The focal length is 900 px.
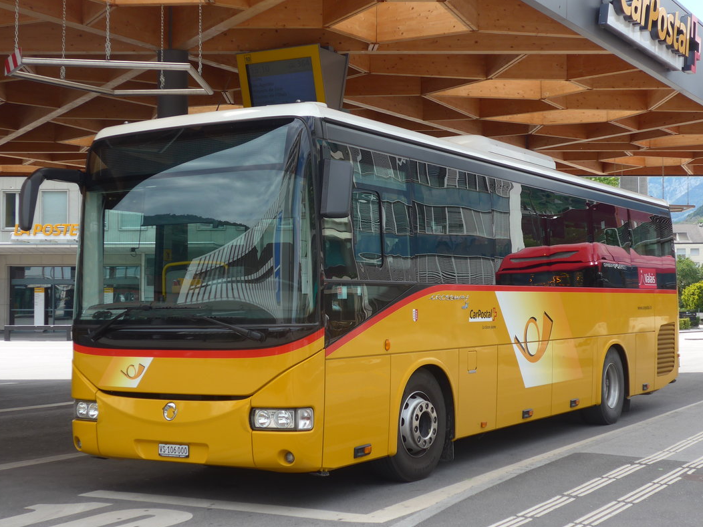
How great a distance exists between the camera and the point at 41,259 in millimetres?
46865

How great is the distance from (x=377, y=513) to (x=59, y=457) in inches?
186

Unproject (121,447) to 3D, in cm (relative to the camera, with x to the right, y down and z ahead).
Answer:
(-184, 147, 726)

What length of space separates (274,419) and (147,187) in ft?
7.32

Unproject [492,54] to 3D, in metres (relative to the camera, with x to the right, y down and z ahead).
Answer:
(2.20, -3.25, 13.92)

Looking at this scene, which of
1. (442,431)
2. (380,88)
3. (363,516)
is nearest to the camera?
(363,516)

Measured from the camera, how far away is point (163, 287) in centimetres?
716

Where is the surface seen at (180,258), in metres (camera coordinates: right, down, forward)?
(-1.35, -0.04, 7.09)

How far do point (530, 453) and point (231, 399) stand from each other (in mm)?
4456

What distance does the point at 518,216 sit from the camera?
10235mm

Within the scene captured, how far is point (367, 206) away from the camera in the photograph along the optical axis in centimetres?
771

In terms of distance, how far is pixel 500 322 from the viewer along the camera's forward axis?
381 inches

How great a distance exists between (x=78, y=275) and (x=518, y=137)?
1591 cm

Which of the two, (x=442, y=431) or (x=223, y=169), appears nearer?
(x=223, y=169)

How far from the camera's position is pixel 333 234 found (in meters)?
7.18

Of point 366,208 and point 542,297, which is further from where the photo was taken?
point 542,297

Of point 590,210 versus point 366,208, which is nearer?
point 366,208

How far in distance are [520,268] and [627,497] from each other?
3269mm

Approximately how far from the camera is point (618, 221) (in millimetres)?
13053

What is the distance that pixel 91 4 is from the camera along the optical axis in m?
11.4

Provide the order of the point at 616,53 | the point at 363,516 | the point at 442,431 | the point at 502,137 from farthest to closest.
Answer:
1. the point at 502,137
2. the point at 616,53
3. the point at 442,431
4. the point at 363,516

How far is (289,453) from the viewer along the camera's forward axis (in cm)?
680

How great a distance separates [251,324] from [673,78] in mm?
11176
